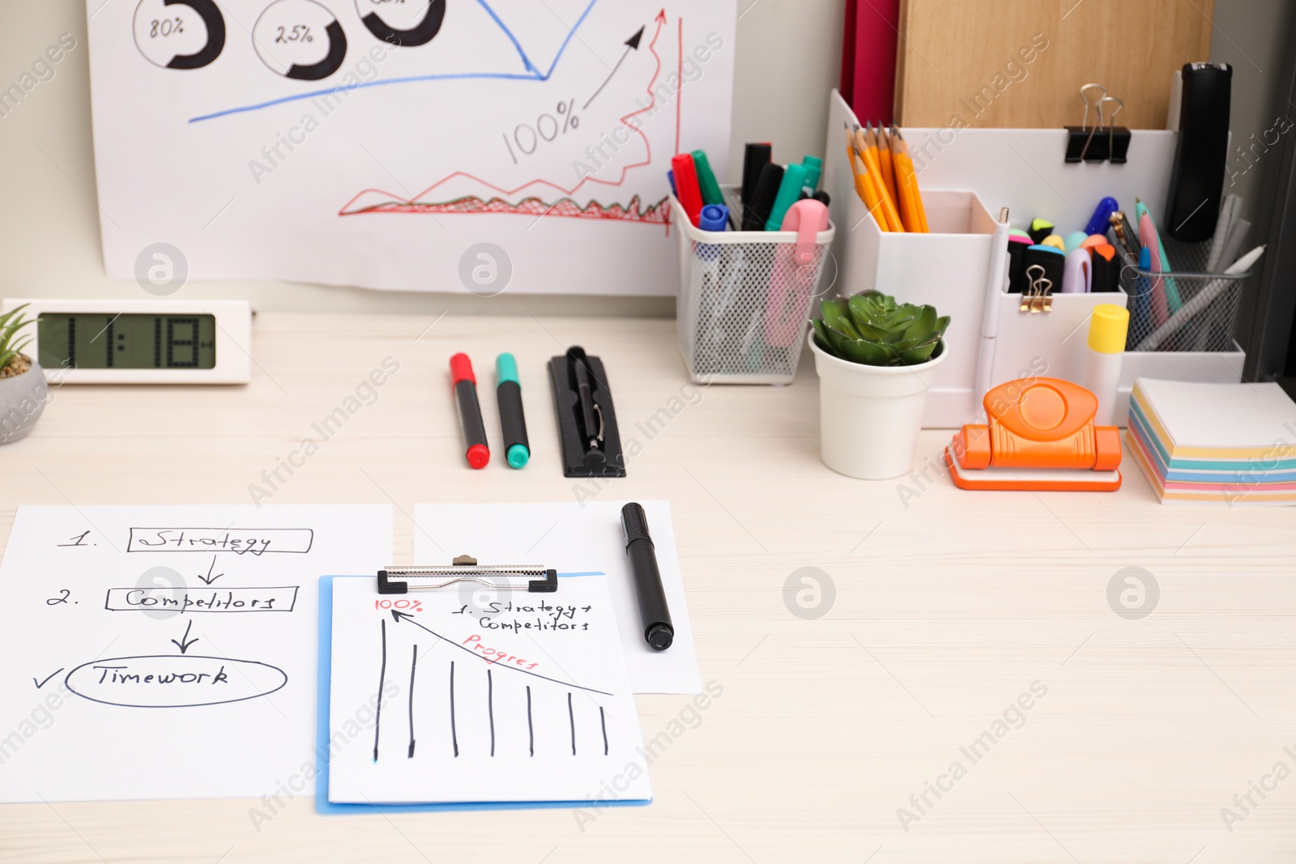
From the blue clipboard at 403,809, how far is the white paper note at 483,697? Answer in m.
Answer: The white paper note at 483,697 lies at a distance from the blue clipboard at 403,809 of about 0.076 m.
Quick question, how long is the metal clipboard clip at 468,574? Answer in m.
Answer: The overall length of the metal clipboard clip at 468,574 works out to 0.097 m.
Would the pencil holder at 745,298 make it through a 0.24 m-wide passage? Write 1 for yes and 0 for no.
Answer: 1
